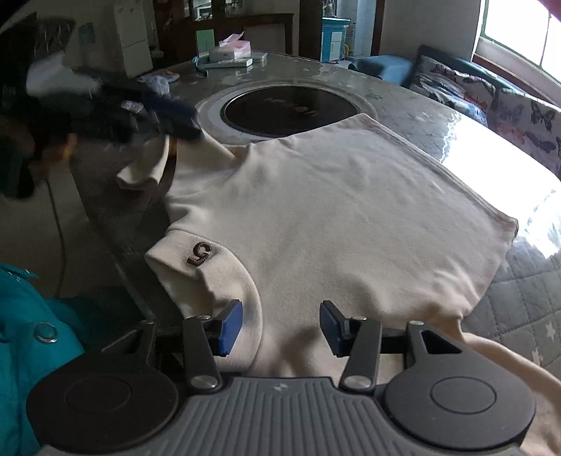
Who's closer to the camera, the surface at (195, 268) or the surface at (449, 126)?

surface at (195, 268)

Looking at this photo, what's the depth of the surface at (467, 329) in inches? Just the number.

6.4

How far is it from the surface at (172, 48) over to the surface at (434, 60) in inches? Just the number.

150.9

